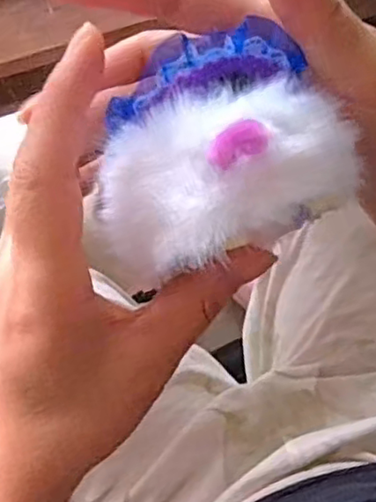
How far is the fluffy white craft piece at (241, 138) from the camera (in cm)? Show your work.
Opposite edges: (91, 251), (339, 109)
Actual span ≈ 8.7 cm
Span in the image = √((339 − 91)² + (251 − 109)²) = 286 px
Focal length ≈ 620 px
Distance from the camera = focal length × actual span / span in the image = 620 × 8.7 / 286 = 18.9 cm
